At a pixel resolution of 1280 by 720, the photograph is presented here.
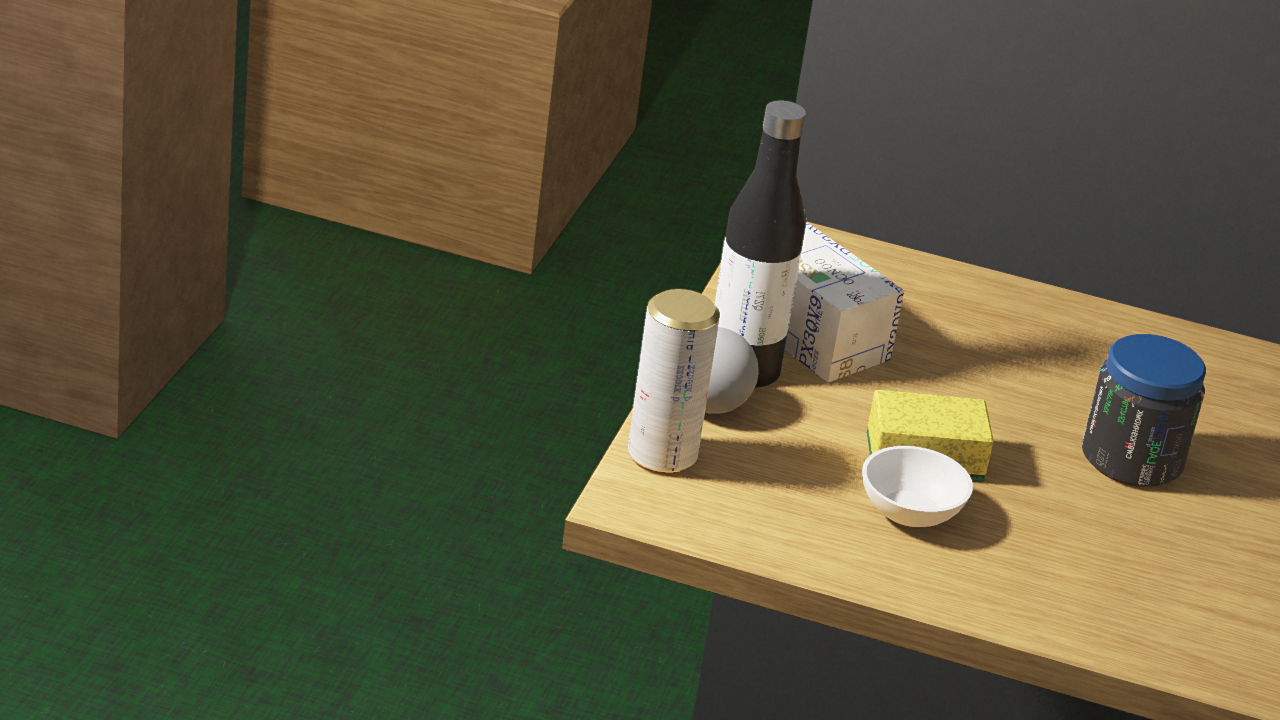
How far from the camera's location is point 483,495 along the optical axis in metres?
3.608

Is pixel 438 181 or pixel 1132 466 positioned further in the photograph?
pixel 438 181

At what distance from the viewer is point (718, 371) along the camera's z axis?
207.5 cm

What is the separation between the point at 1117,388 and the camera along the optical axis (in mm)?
2070

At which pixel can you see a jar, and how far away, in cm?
[1145, 410], 205.9 cm

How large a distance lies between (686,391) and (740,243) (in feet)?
0.495

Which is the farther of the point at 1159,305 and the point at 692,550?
the point at 1159,305

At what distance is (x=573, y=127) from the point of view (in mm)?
4097

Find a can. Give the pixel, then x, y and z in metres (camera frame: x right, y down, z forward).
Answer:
[673, 380], at (0.024, 0.015, 1.994)

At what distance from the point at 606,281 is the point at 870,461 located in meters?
2.082

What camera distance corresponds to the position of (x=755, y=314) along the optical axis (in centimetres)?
211.7

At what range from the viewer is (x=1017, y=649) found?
1.919 m

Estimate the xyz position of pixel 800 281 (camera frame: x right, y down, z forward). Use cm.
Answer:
(12.7, -6.2, 216.8)

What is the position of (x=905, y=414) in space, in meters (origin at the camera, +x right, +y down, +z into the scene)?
(0.201, 0.041, 2.075)

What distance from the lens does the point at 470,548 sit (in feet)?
11.512

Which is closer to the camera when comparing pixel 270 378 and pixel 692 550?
pixel 692 550

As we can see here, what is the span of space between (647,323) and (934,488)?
25.6 cm

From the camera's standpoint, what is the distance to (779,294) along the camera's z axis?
211.3cm

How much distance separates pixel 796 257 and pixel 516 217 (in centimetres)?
196.3
